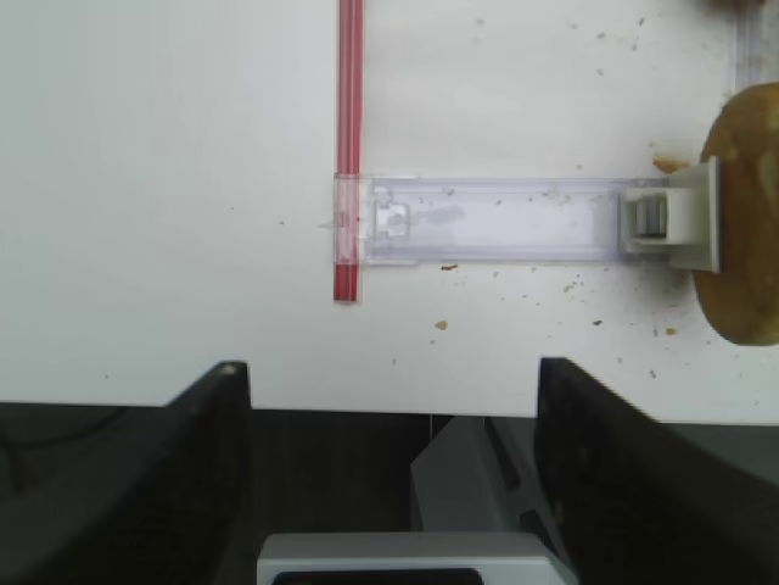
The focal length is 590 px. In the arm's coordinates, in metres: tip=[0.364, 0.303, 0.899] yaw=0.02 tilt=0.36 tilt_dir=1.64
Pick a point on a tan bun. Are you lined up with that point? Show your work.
Tan bun: at (739, 297)
Where the gripper would land: (396, 323)
Offset right in the image ≈ 0.110 m
Offset up in the image ≈ 0.015 m
Image right, in the arm's axes = (cos(yaw), sin(yaw)) = (cos(0.02), sin(0.02)) = (1.000, 0.020)
Image up, in the arm's axes = (-sin(yaw), cos(yaw)) = (-0.020, 1.000)
Move = offset right · image right + offset up · image up = 0.110 · (1.000, 0.020) + 0.015 · (-0.020, 1.000) = (0.110, 0.017) m
Goal = tip + move = (0.364, 0.303) + (0.110, 0.017) = (0.474, 0.320) m
Distance to move = √(0.110² + 0.017²) = 0.111 m
Lined up (within 0.02 m)? 0.111 ≥ 0.02, so no
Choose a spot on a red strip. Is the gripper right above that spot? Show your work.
Red strip: at (347, 131)
Where the gripper would land: (396, 323)
Offset right in the image ≈ -0.020 m
Offset up in the image ≈ 0.083 m
Image right, in the arm's axes = (cos(yaw), sin(yaw)) = (cos(0.02), sin(0.02)) = (1.000, 0.020)
Image up, in the arm's axes = (-sin(yaw), cos(yaw)) = (-0.020, 1.000)
Move = offset right · image right + offset up · image up = -0.020 · (1.000, 0.020) + 0.083 · (-0.020, 1.000) = (-0.022, 0.083) m
Goal = tip + move = (0.364, 0.303) + (-0.022, 0.083) = (0.342, 0.386) m
Distance to move = √((-0.022)² + 0.083²) = 0.086 m
Lined up (within 0.02 m)? 0.086 ≥ 0.02, so no
